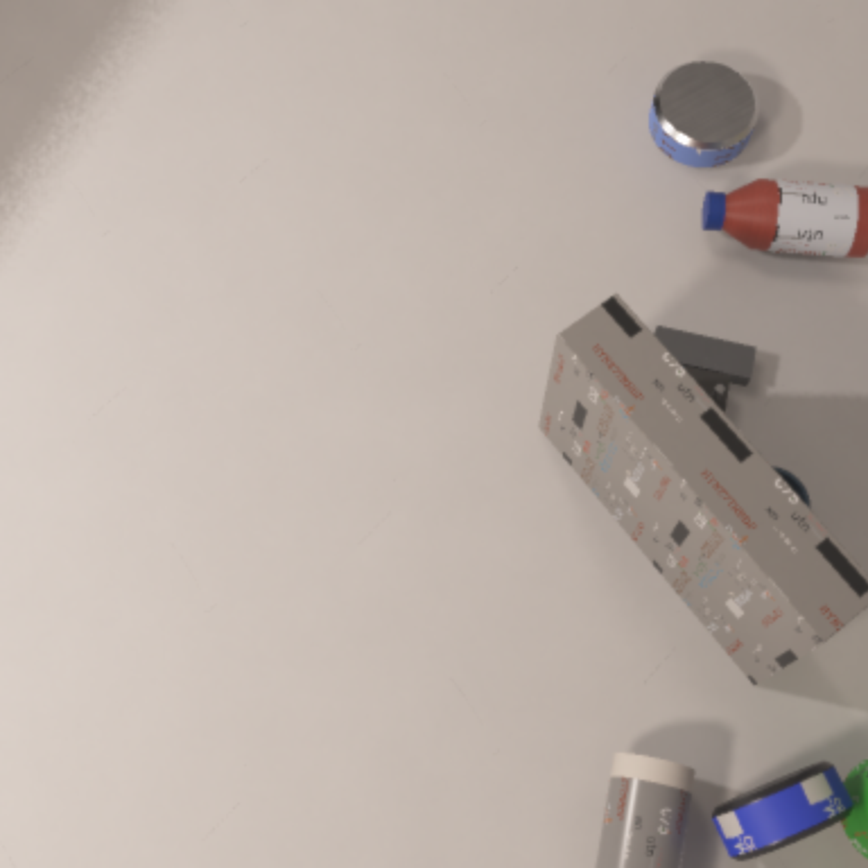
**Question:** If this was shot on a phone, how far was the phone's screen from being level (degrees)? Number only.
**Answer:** 20

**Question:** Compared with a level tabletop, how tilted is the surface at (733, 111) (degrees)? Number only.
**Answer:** 0

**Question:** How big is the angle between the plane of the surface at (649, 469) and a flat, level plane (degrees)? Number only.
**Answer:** 90

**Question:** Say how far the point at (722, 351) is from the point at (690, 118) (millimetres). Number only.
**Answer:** 196

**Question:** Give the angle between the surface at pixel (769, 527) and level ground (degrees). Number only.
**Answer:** 0

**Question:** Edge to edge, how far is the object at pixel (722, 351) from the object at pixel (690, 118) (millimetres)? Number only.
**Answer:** 152

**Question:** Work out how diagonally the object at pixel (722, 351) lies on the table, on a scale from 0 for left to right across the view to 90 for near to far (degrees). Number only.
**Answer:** 14

